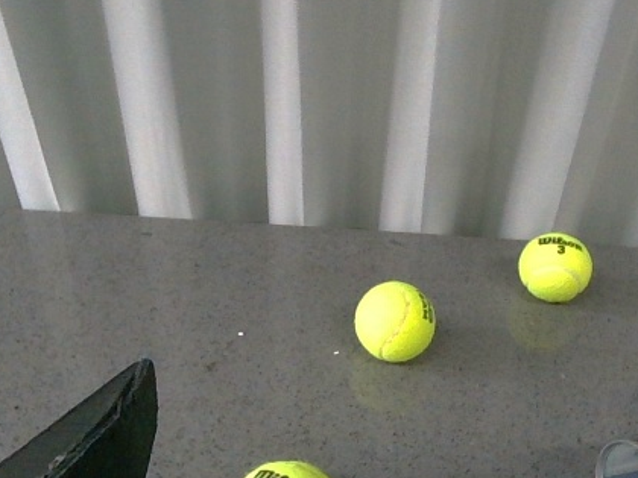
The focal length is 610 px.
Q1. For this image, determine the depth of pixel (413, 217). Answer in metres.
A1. Estimated at 0.698 metres.

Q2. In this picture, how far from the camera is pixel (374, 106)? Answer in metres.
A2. I'd estimate 0.651 metres.

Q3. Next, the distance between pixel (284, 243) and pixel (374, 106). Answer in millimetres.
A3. It comes to 179 millimetres.

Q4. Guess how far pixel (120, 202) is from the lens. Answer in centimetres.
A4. The camera is 75.9 centimetres from pixel (120, 202).

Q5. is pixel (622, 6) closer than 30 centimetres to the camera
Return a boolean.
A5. False

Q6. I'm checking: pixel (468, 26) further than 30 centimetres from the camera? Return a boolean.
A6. True

